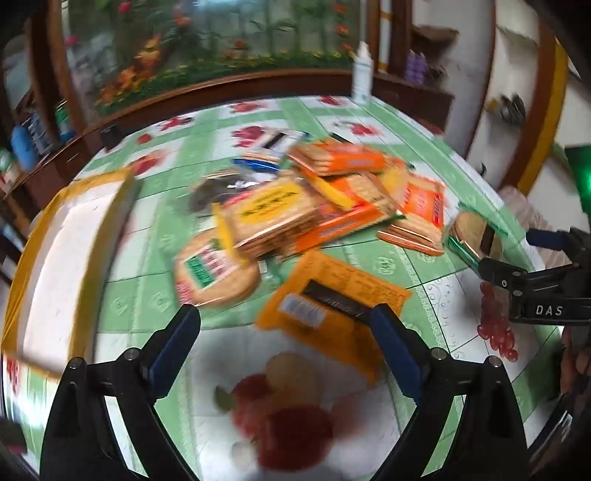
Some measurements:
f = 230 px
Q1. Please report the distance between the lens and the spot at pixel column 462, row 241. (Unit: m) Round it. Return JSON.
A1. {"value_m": 0.19}

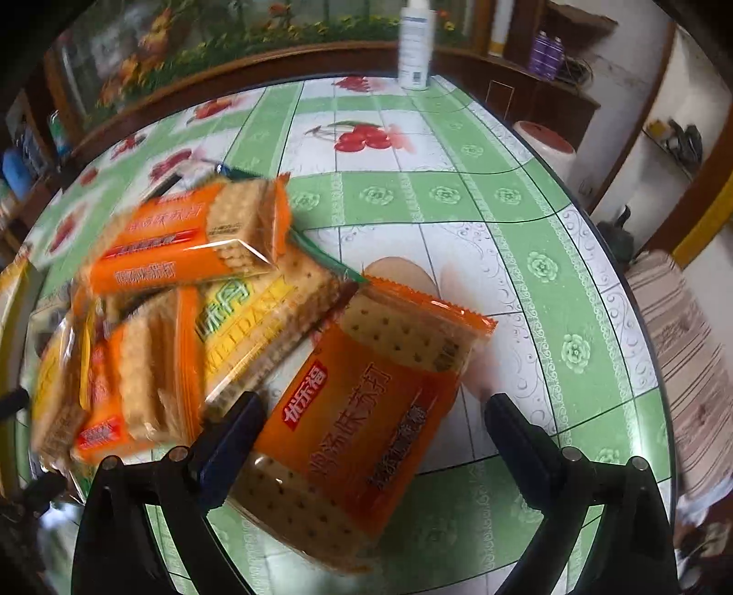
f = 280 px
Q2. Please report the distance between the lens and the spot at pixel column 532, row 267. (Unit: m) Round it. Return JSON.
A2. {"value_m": 0.15}

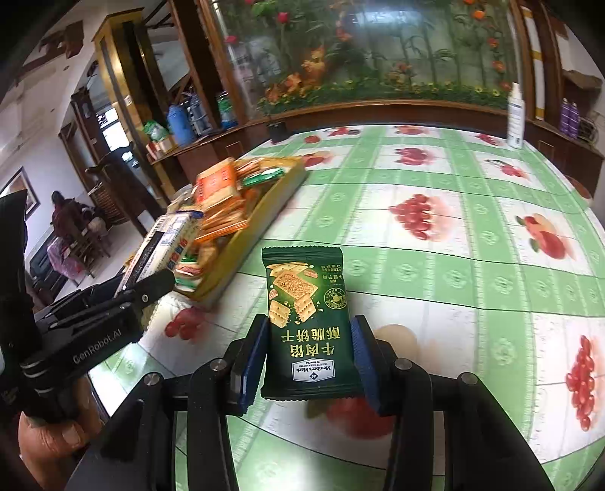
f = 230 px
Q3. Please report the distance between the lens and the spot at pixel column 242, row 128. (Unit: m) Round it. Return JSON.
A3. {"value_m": 1.34}

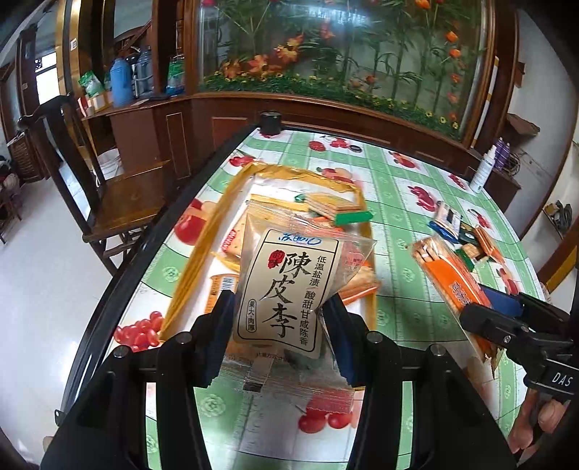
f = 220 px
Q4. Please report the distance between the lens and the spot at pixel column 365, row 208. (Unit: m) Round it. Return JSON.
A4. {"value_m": 0.31}

